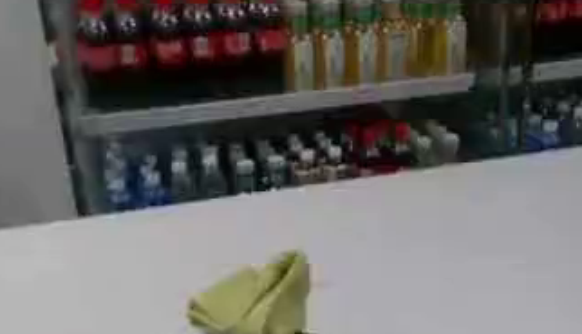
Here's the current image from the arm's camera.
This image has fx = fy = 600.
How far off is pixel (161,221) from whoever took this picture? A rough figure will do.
Somewhere near 0.6 meters.

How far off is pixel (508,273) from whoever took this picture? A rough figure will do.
Somewhere near 0.4 meters.

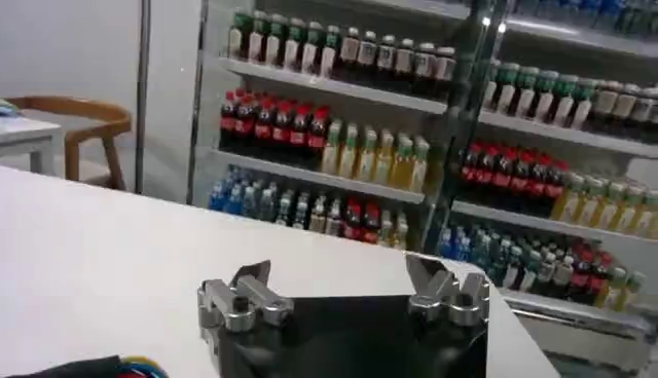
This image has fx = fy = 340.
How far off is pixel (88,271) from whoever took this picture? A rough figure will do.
Somewhere near 0.4 meters.

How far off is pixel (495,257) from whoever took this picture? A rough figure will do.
Somewhere near 1.4 meters.

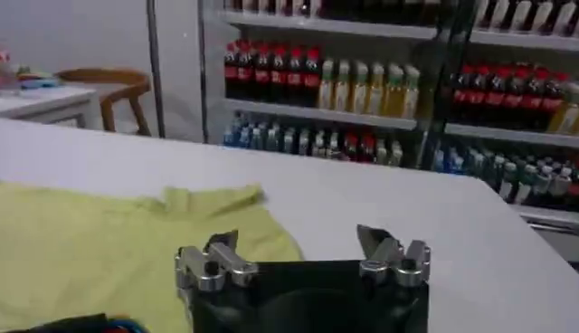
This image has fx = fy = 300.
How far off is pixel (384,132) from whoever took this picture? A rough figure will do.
Somewhere near 1.5 meters.

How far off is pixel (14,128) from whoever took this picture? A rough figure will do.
Somewhere near 0.7 meters.

